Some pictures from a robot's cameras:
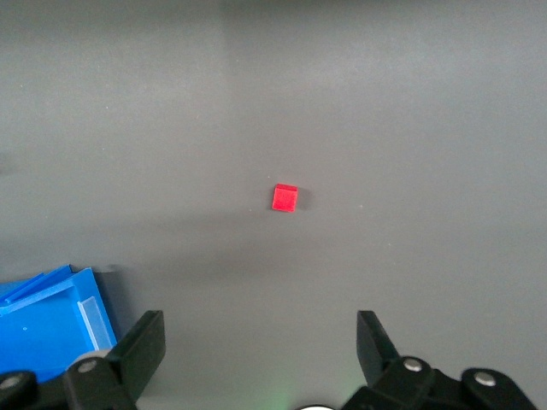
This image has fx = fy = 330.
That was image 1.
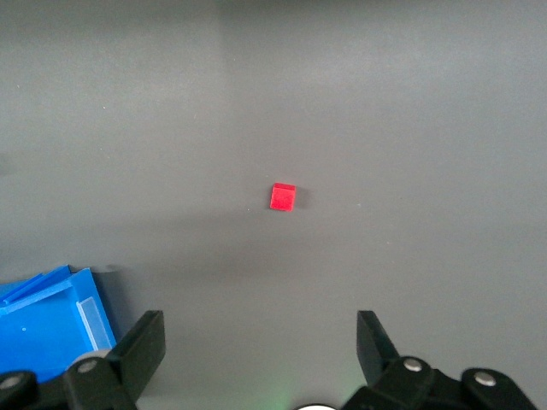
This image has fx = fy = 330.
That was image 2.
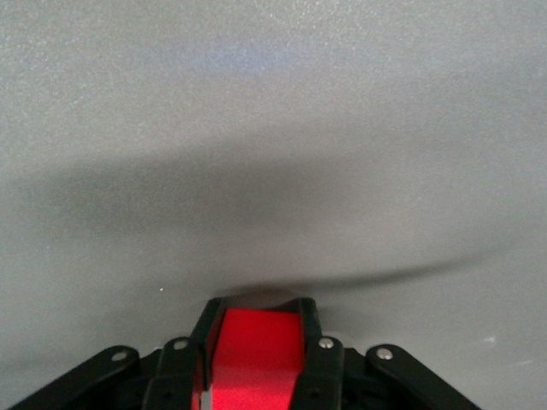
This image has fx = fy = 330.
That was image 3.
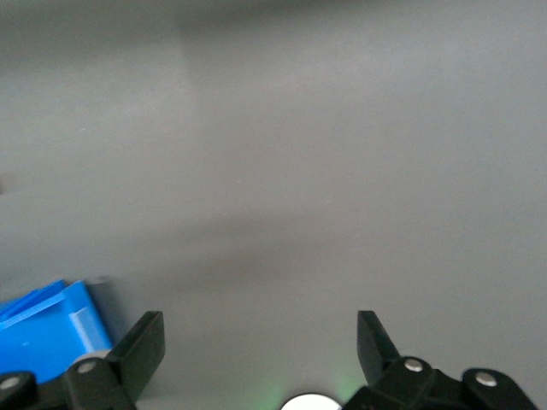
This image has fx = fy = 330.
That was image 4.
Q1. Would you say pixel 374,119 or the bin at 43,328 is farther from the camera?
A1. the bin at 43,328

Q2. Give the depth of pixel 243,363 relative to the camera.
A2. 703 mm

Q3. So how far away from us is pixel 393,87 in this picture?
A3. 543 mm

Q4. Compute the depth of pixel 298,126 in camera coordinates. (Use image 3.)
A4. 129 mm

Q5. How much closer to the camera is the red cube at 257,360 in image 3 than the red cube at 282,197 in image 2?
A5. 413 mm

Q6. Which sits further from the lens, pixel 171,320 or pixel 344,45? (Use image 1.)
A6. pixel 171,320

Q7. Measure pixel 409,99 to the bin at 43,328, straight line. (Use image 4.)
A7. 830 mm

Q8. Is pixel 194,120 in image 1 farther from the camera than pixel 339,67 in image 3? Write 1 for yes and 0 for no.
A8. 1

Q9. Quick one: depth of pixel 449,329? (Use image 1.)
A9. 617 mm

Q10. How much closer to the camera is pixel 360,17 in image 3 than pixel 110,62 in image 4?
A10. 434 mm

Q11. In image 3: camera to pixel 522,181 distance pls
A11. 138 mm

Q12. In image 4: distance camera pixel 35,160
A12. 602 mm

